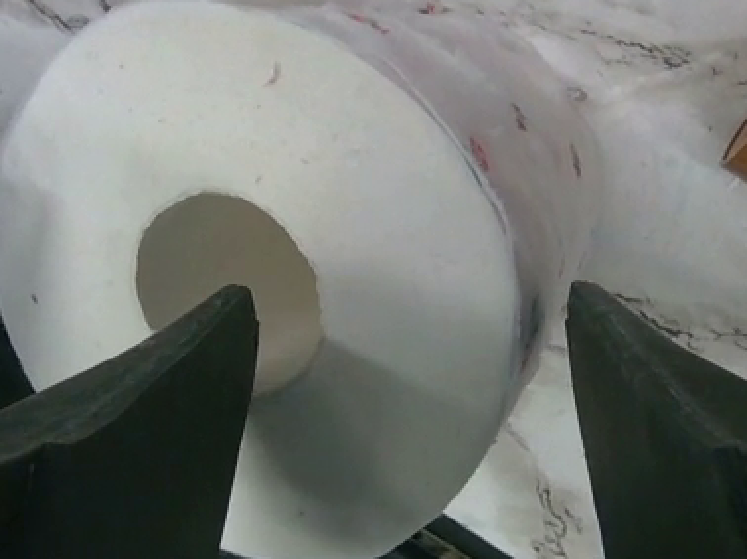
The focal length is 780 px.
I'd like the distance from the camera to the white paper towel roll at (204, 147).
13.6cm

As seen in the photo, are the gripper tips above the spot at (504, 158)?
No

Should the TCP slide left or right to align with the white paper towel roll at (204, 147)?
Left

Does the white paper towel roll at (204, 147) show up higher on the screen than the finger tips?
Yes

